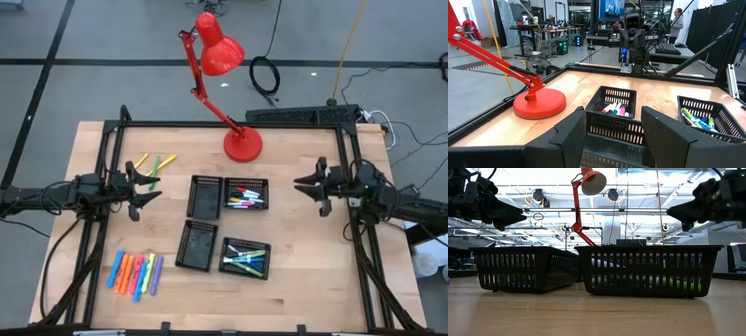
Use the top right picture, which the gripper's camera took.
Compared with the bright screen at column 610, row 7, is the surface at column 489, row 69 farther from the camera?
Yep
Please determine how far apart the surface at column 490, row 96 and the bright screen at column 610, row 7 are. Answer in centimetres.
210.4
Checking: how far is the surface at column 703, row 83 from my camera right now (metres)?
0.665
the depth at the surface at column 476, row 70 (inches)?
126.1
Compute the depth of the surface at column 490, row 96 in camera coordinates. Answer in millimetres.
2207
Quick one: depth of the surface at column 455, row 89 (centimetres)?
237.0
